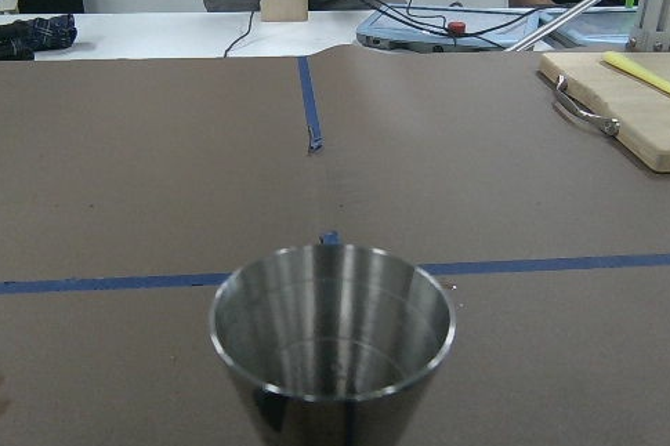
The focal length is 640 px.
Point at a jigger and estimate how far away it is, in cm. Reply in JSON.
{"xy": [332, 336], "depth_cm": 15.6}
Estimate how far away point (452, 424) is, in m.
0.249
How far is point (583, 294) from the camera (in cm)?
32.3
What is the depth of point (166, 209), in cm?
39.9
